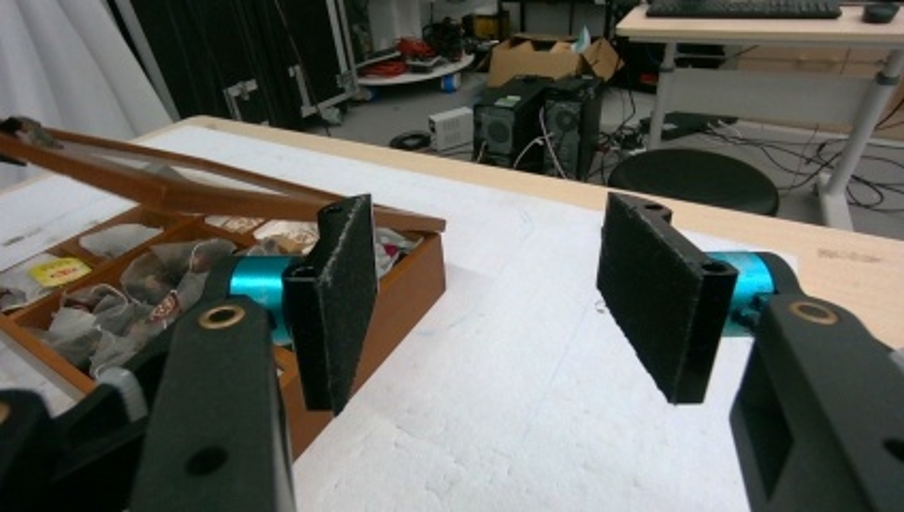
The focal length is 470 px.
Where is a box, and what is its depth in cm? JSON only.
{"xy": [531, 54], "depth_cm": 237.8}
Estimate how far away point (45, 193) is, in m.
0.54
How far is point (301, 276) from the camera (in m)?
0.08
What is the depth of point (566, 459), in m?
0.24
